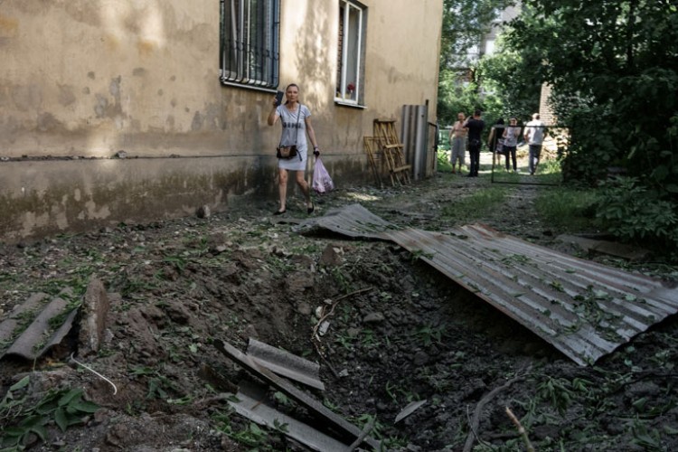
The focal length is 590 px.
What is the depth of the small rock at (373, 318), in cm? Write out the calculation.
Opposite edges: (362, 318), (384, 317)
Real size ≈ 16.1 cm
Size in pixels = √((384 - 362)² + (318 - 317)²) = 22 px
Distance = focal length × real size / size in pixels = 590 × 16.1 / 22 = 431.8 cm
